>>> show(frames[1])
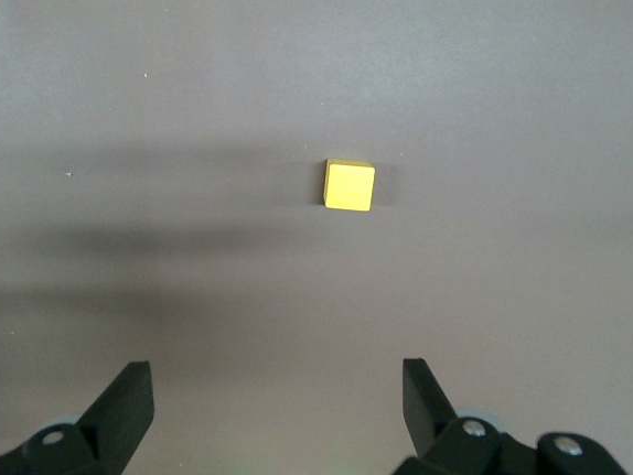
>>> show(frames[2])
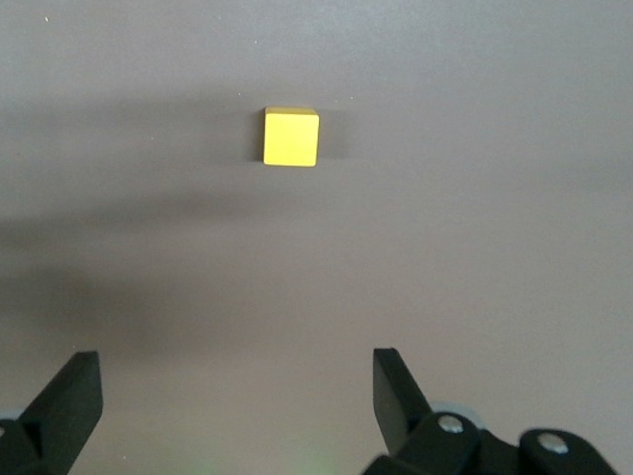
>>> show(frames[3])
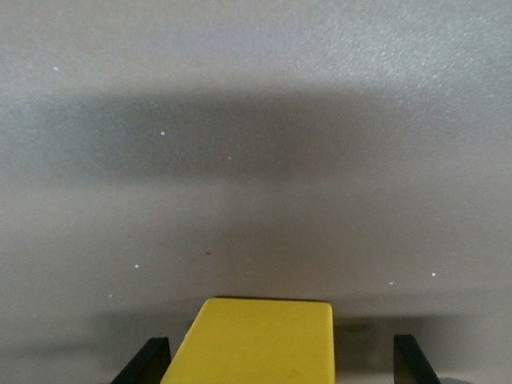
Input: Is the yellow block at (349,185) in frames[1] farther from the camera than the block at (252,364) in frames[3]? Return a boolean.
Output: true
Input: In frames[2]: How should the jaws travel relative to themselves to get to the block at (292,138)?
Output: right by 3.7 cm, up by 7.5 cm, forward by 29.3 cm
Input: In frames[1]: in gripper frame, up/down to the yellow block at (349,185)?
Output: up by 5.2 cm
